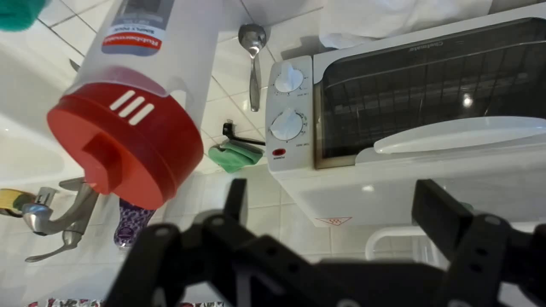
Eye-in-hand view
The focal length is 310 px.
Question: Answer this for the image: the point at (x=111, y=151) closer to the camera than the tap? Yes or no?
Answer: yes

Question: Find the distance between the point at (x=214, y=140) and the camera. [centimetres] Roughly is fine.
Answer: 70

